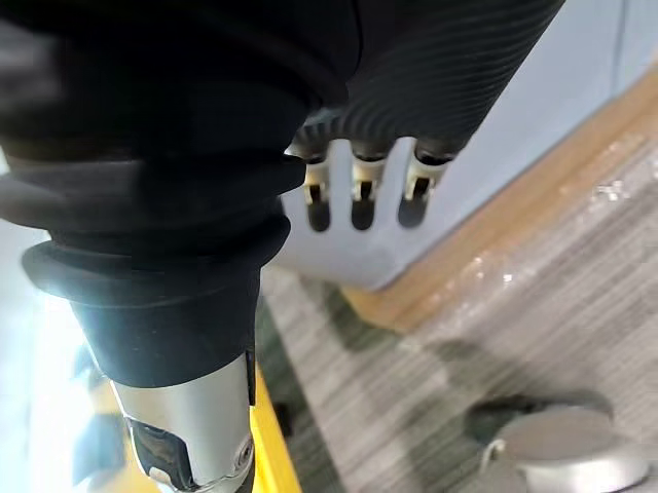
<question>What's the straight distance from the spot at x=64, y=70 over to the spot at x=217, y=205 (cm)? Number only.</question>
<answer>2</answer>
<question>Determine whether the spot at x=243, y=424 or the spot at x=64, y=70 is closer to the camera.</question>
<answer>spot at x=64, y=70</answer>
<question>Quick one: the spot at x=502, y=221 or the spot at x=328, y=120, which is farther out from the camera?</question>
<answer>spot at x=502, y=221</answer>
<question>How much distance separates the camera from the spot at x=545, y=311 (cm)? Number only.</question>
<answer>47</answer>
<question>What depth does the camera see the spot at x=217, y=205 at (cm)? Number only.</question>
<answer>5</answer>
